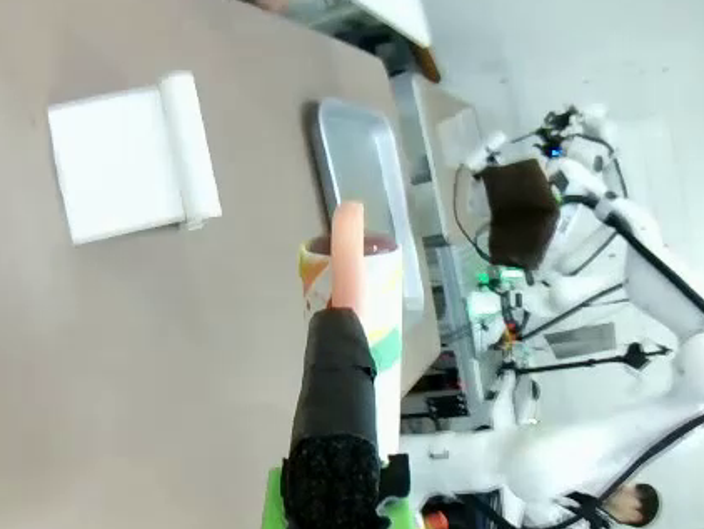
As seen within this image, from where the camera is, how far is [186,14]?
0.584 m

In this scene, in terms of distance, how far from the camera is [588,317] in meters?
2.860

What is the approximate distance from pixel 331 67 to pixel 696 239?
3.350 meters

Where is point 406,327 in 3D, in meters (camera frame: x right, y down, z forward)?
(0.092, 0.106, 1.016)

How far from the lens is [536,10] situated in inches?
143.06

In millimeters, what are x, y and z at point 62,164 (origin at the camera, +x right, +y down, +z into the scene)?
(-208, -76, 402)

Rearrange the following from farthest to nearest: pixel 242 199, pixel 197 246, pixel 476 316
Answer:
1. pixel 476 316
2. pixel 242 199
3. pixel 197 246

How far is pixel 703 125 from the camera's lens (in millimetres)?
3325

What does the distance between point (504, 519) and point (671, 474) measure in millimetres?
2040

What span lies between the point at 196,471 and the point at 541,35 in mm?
3836

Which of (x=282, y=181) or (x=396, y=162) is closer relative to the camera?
(x=282, y=181)

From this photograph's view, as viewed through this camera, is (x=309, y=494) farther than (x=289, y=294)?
No

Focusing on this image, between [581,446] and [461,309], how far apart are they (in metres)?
1.284

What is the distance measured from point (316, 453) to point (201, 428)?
1.383 feet

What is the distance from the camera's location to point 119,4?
49.0 centimetres

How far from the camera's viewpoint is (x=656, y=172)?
11.449ft

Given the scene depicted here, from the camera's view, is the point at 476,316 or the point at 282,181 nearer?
the point at 282,181

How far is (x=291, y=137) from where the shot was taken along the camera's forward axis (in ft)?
2.464

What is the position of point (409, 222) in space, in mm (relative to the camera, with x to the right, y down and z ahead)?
(103, -74, 1072)

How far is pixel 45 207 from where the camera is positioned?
0.388 m

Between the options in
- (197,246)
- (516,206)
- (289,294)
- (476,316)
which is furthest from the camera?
(476,316)

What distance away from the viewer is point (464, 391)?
2239mm

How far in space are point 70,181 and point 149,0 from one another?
234mm
